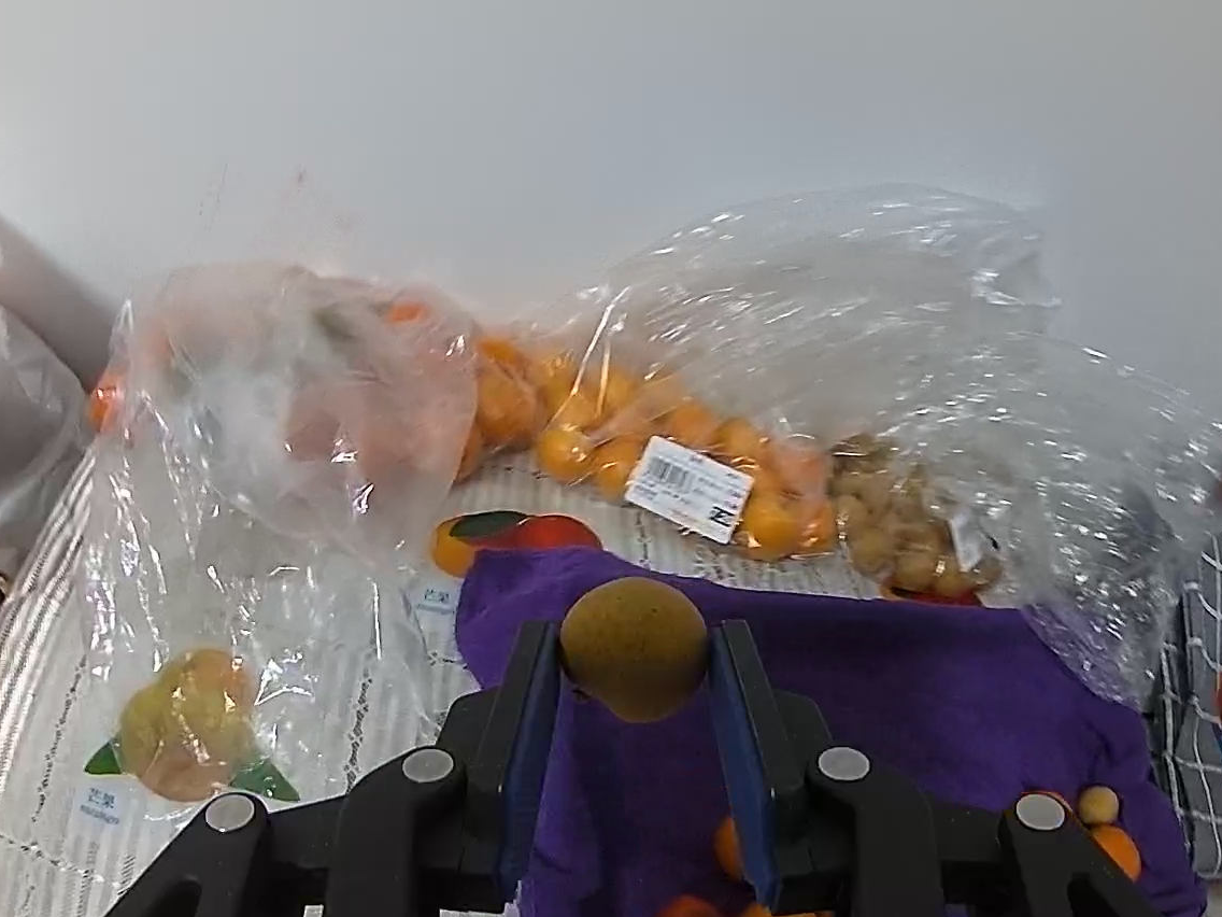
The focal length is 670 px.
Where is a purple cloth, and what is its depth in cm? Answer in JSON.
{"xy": [912, 693], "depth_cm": 30.1}
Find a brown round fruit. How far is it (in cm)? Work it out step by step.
Pixel: (633, 661)
Endpoints: (574, 603), (698, 688)
Apparent span = sqrt((698 - 574)^2 + (688 - 603)^2) = 150 px
Actual span ≈ 2.7 cm
Distance = focal length * actual span / apparent span = 670 * 2.7 / 150 = 12.1 cm
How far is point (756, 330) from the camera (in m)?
0.35
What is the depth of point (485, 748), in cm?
8.2
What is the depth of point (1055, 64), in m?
0.27
